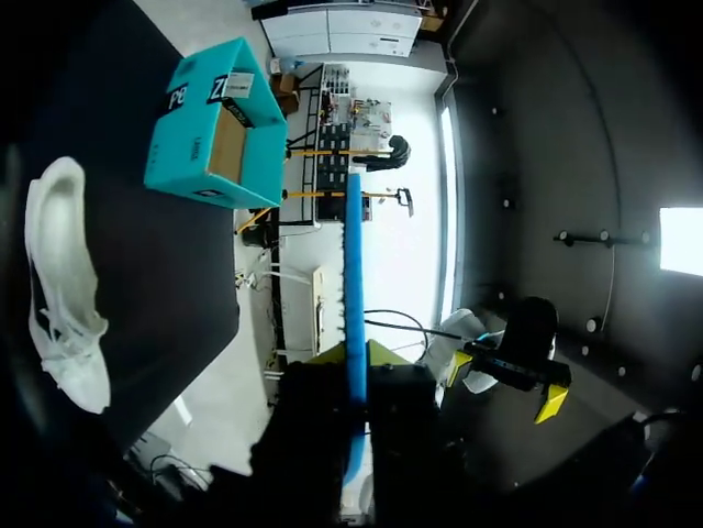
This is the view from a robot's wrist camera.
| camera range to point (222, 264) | 0.58 m |
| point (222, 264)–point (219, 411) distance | 1.70 m |
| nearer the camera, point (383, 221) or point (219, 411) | point (219, 411) |
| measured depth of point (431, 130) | 3.15 m |
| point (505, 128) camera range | 2.56 m |
